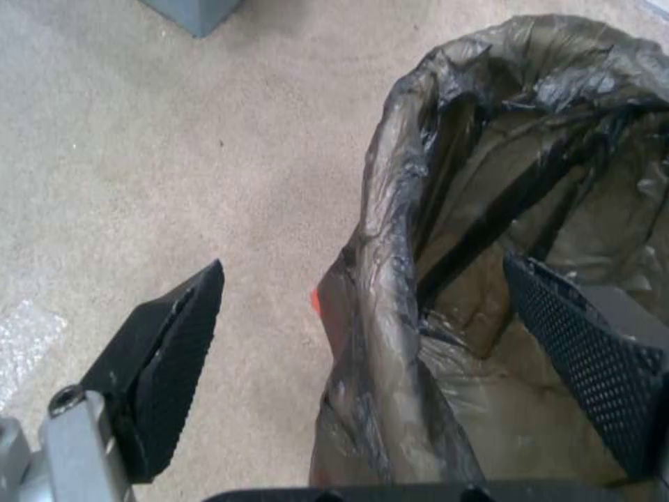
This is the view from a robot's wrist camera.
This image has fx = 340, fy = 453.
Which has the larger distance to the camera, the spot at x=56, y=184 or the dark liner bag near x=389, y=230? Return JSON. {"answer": "spot at x=56, y=184"}
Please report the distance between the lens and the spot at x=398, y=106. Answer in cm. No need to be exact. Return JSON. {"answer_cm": 14}
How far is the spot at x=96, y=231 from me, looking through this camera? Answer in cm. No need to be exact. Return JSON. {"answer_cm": 39}
